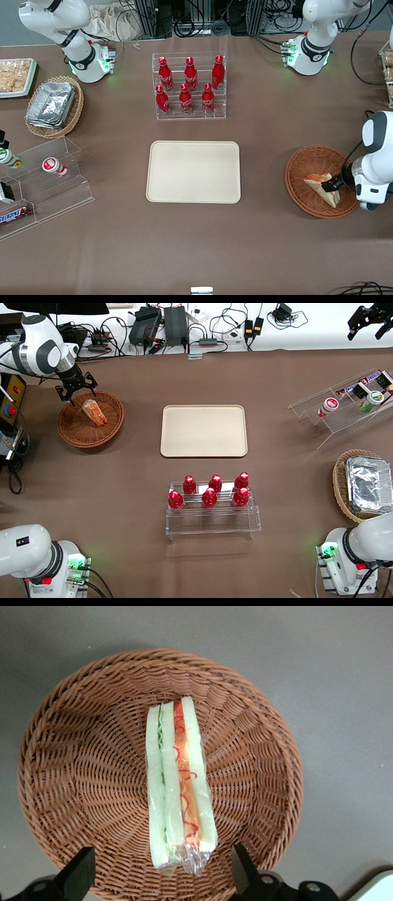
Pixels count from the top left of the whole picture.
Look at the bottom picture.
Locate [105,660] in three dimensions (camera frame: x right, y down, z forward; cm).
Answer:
(-8.1, -8.4, 20.8)

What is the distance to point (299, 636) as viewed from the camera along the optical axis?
254mm

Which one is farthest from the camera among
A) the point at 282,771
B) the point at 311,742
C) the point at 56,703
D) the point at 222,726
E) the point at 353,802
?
the point at 353,802

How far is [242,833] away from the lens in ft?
0.978

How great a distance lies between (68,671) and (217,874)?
0.966 feet

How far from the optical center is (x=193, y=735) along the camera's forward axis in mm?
212

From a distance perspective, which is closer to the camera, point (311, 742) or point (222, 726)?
point (222, 726)

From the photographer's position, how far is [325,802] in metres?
0.307

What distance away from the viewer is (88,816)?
300 mm

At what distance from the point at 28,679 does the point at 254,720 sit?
0.828 feet

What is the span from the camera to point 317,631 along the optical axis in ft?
0.830

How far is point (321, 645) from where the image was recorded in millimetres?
257

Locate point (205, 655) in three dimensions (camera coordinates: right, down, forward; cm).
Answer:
(0.8, -11.1, 25.9)

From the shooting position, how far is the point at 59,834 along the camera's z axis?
0.272m

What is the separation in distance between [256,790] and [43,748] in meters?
0.238

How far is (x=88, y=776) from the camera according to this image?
0.281m

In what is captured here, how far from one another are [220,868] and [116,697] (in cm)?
23.6

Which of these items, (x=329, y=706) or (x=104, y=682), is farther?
(x=329, y=706)

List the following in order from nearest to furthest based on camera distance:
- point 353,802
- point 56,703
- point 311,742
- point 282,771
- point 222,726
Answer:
1. point 56,703
2. point 282,771
3. point 222,726
4. point 311,742
5. point 353,802

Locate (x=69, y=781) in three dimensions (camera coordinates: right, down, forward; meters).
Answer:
(-0.152, 0.030, 0.280)

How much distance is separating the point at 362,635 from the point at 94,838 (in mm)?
388

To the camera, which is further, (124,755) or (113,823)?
(113,823)

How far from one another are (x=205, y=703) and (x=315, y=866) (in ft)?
0.904
